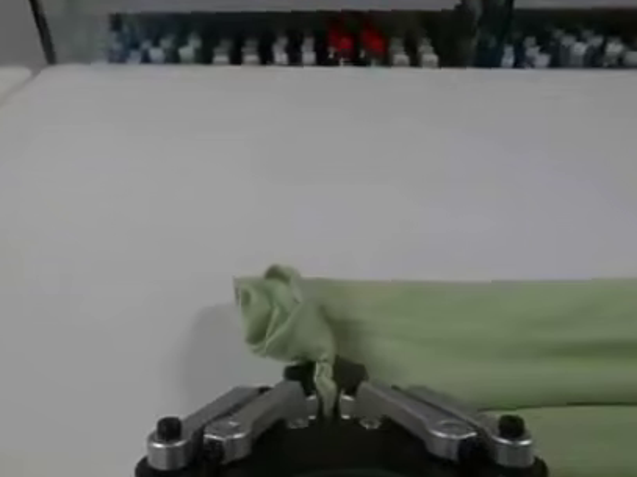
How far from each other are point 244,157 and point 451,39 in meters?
1.028

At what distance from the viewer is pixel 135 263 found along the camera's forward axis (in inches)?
11.71

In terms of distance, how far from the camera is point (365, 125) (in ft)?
1.467

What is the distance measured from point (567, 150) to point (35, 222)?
0.400 metres

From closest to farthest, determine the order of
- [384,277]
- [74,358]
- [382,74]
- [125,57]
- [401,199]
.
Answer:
[74,358] → [384,277] → [401,199] → [382,74] → [125,57]

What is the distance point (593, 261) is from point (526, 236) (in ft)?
0.132

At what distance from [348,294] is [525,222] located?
139 millimetres

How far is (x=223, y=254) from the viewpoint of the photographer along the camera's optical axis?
0.307 meters

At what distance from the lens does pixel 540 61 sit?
1283mm

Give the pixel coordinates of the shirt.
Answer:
(290, 315)

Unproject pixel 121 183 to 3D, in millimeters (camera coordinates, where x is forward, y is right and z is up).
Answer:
(366, -143, 40)

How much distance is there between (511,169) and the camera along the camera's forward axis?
39.7 centimetres

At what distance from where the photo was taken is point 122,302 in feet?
0.890

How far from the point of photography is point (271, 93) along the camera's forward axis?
50.1 centimetres

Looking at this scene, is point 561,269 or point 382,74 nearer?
point 561,269

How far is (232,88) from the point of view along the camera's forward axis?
50.7cm

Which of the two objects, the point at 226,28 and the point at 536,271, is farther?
the point at 226,28

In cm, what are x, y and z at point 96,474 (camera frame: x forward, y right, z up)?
(19.8, -8.8, -9.4)
